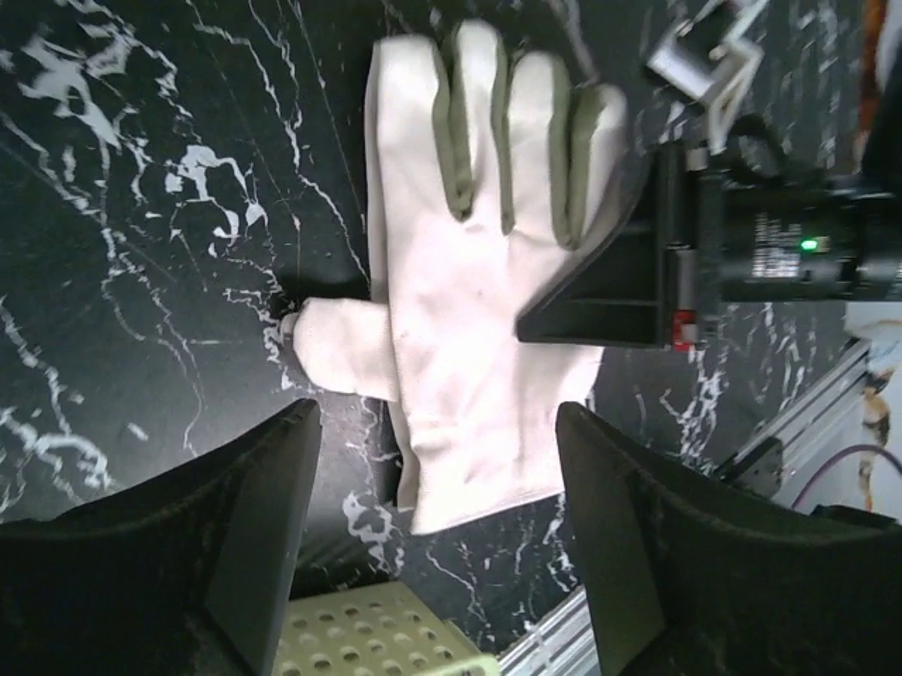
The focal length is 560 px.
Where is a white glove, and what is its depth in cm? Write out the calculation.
Pixel: (486, 190)
Opposite edges: (401, 505), (530, 54)
Span in pixels = sqrt((530 - 401)**2 + (505 - 54)**2) = 469 px
Real span ~ 24.8 cm
Depth = focal length * real span / span in pixels = 560 * 24.8 / 469 = 29.6 cm
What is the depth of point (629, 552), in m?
0.09
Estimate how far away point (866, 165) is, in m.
0.23
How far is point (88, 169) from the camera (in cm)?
20.8
